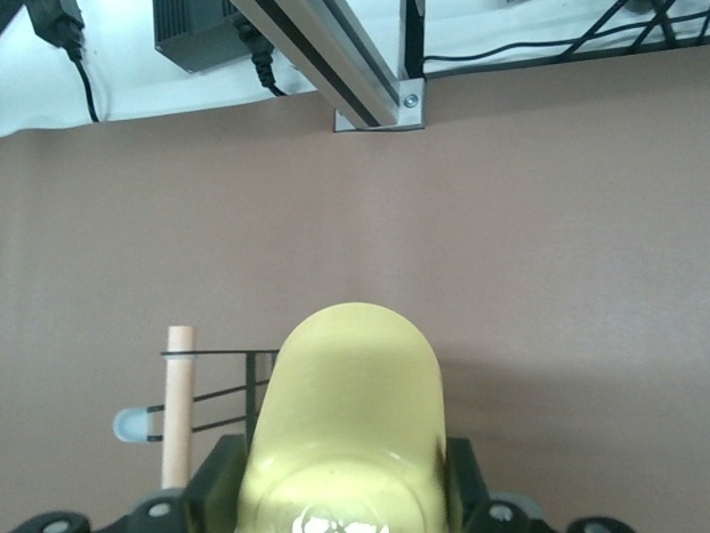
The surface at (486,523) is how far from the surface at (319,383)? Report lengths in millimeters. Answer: Looks like 61 mm.
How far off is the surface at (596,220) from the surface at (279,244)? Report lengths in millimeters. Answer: Around 262 mm.
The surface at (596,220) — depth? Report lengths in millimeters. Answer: The camera is 365 mm from the surface at (596,220).
